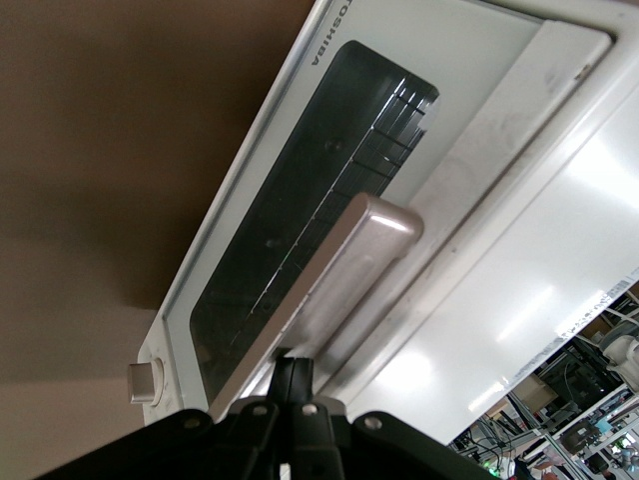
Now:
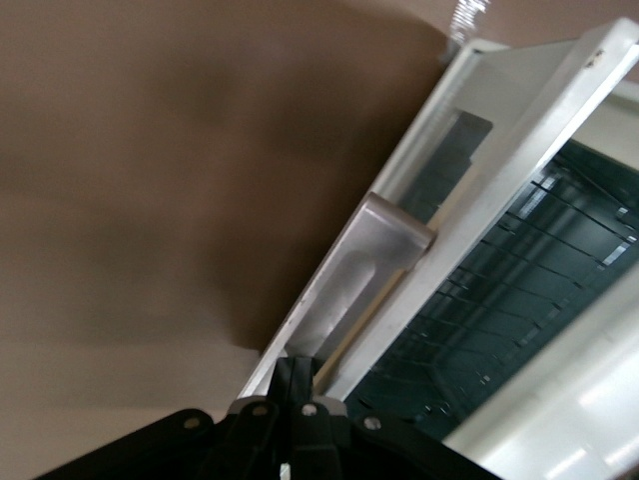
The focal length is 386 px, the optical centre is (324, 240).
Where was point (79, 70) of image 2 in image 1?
out of view
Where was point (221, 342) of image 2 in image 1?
[110, 303]
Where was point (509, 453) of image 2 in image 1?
[372, 382]
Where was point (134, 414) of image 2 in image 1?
[15, 390]
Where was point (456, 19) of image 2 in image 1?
out of view
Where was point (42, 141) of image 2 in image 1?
out of view
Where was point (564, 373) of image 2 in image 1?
[414, 292]
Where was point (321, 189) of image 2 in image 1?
[203, 126]
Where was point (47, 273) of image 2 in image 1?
out of view
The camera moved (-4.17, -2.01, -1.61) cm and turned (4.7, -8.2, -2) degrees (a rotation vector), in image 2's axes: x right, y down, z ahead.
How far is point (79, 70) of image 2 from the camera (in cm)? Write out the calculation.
In image 1: out of view, so can't triangulate
Depth ≈ 20.8 cm
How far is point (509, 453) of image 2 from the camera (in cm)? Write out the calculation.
In image 1: (372, 382)
Lens distortion: small
Corrected for the turn = (372, 382) rotated by (-4.7, 8.2, 2) degrees = (426, 427)
Shift in x = 426 − 509 = -83 px
Pixels from centre = 426 − 324 = 102 px
Depth = (focal length × move right − pixels from centre × move ahead) / shift = (386 × (-4.17) − 102 × (-1.61)) / (-83) = (-1609.62 − (-164.22)) / (-83) = -1445.4 / (-83) = 17.4 cm
